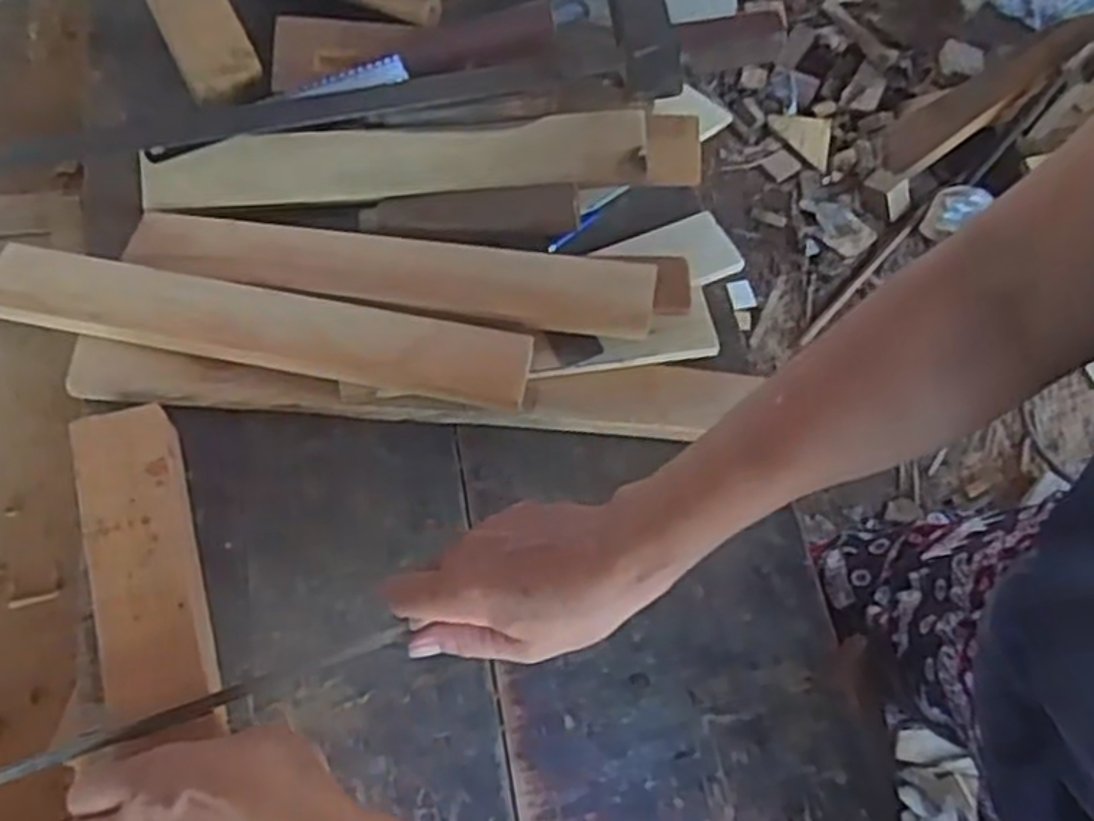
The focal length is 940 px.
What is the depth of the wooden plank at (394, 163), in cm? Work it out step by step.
Edges: (141, 182), (647, 144)
Physical size ≈ 32.3 cm
Size in the image = √((647 − 141)² + (182 − 144)²) = 507 px
Distance = focal length × physical size / size in the image = 940 × 32.3 / 507 = 59.9 cm
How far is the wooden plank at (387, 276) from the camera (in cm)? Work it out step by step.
Edges: (128, 246), (653, 303)
Physical size ≈ 32.2 cm
Size in the image = √((653 − 128)² + (303 − 246)²) = 528 px
Distance = focal length × physical size / size in the image = 940 × 32.2 / 528 = 57.3 cm
